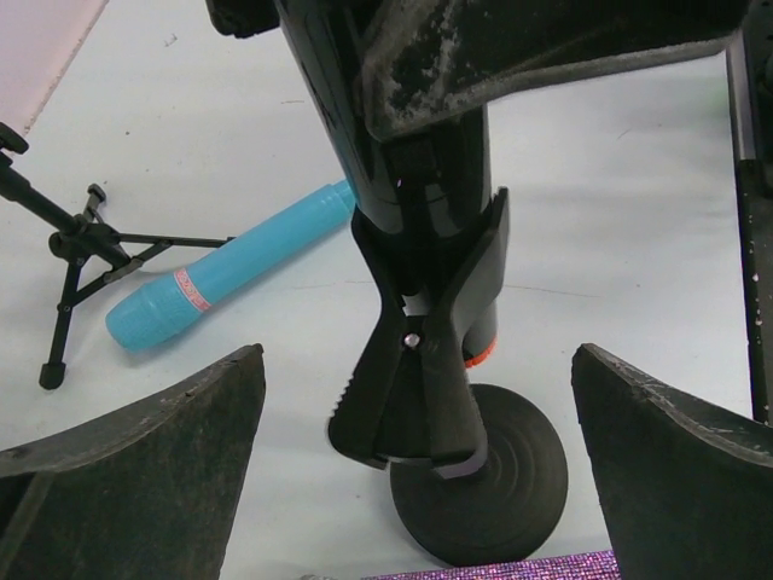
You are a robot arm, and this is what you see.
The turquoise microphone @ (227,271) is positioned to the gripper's left.
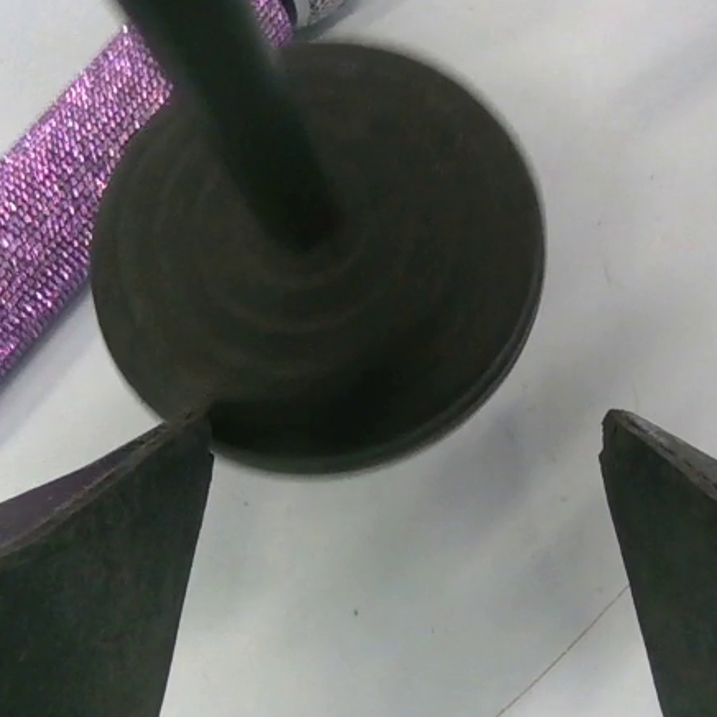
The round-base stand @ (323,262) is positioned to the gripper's left.
